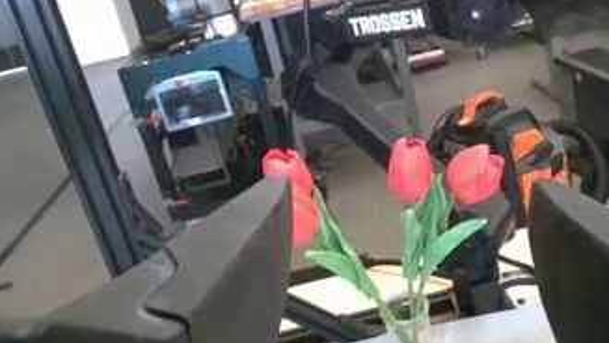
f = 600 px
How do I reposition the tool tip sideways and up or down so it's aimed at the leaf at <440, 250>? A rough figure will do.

6 cm to the right, then 23 cm down.

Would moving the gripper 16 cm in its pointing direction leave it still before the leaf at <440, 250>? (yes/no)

Yes.

